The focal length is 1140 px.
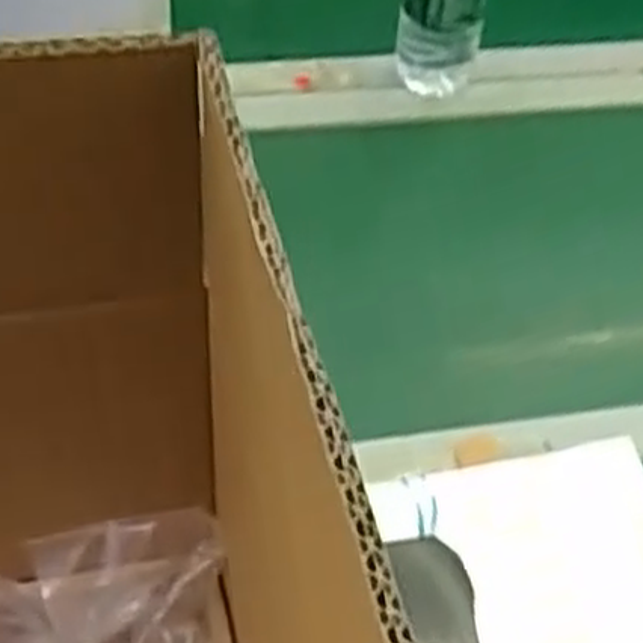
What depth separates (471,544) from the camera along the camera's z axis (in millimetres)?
657

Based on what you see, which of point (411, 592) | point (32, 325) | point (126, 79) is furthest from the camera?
point (411, 592)

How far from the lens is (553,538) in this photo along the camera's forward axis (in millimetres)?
660

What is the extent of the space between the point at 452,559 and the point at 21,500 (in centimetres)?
26.3

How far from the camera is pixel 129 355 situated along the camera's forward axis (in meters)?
0.434

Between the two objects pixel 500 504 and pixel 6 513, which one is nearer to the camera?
pixel 6 513

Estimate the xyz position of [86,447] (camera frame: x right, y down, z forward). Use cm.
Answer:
(-9.8, 5.3, 48.0)

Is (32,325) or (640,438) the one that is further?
(640,438)

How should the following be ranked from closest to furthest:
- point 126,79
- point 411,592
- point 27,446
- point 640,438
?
1. point 126,79
2. point 27,446
3. point 411,592
4. point 640,438

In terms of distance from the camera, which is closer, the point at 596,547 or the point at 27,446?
the point at 27,446

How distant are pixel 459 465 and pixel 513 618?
0.105 meters

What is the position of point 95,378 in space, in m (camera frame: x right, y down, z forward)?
(-0.086, 0.022, 0.442)

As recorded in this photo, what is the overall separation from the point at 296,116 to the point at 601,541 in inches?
17.11

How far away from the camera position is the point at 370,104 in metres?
0.930

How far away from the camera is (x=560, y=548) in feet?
2.149

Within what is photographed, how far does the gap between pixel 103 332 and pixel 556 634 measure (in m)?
0.340

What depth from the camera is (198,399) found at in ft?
1.553

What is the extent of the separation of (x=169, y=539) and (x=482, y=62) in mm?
580

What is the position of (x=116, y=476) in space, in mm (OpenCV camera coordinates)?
(-89, 68, 503)

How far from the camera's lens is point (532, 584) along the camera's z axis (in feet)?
2.111

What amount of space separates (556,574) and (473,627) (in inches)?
2.39

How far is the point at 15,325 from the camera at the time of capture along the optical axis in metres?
0.402

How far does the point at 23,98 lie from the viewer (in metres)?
0.326
